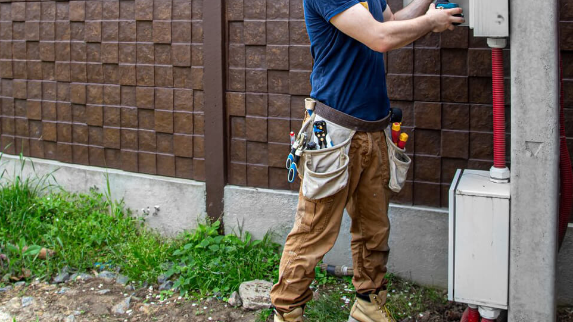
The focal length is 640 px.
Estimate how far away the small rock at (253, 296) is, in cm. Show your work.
Opposite edges: (238, 291), (271, 291)
True size ≈ 18.2 cm
Size in pixels = 271 − 238 = 33 px
Distance = focal length × true size ÷ size in pixels = 640 × 18.2 ÷ 33 = 353.0 cm
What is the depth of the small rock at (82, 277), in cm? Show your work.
Opposite edges: (70, 277), (92, 277)
True size ≈ 13.3 cm
Size in pixels = 92 − 70 = 22 px
Distance = focal length × true size ÷ size in pixels = 640 × 13.3 ÷ 22 = 386.9 cm
